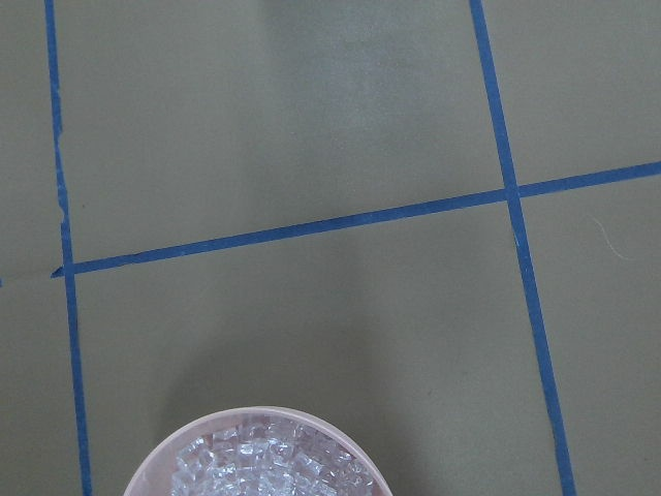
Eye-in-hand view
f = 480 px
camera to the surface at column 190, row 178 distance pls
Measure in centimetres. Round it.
~44cm

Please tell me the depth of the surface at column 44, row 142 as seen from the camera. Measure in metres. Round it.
~0.46m

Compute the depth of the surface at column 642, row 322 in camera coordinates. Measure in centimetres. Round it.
~37cm

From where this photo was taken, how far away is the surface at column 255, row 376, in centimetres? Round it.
~41cm

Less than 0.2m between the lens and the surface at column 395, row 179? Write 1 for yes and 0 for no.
0

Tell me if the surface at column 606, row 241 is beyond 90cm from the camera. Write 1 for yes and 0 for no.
0

